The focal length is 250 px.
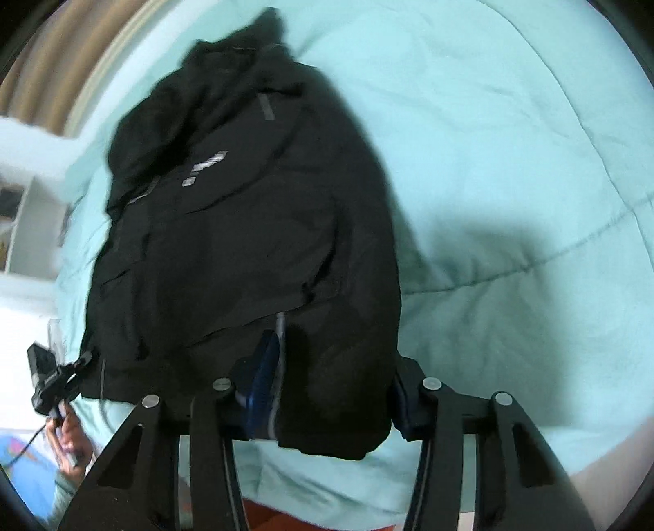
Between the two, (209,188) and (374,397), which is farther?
(209,188)

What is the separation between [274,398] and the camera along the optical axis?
90 millimetres

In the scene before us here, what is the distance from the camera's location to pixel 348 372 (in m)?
0.091

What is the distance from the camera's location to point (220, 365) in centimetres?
18.6

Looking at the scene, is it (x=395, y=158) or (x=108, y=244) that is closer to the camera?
(x=395, y=158)

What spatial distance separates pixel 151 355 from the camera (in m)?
0.233

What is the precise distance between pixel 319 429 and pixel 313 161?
184 millimetres

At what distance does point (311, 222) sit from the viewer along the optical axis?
0.183 meters

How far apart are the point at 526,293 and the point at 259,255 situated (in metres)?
0.211

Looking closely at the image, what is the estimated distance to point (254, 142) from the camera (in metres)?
0.224

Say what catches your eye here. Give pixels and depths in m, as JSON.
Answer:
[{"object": "jacket", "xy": [245, 245], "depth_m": 0.205}, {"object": "duvet", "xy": [511, 163], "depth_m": 0.142}]

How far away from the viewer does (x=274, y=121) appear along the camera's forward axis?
21.6cm

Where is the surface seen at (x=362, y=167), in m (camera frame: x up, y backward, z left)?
(0.074, -0.172, -0.028)

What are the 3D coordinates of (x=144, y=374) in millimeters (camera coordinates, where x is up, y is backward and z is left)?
(-127, -230, 217)

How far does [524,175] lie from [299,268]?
0.189 meters

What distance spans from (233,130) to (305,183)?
0.138m

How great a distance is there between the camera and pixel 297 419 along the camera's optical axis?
0.081 meters
